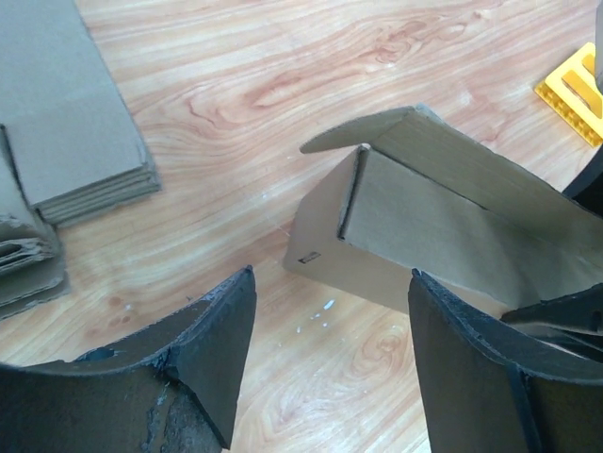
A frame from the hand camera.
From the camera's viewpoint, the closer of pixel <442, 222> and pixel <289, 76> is pixel <442, 222>.
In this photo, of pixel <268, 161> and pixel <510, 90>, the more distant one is pixel <510, 90>.
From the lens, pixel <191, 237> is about 25 cm away.
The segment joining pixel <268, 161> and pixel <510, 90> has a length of 28 cm.
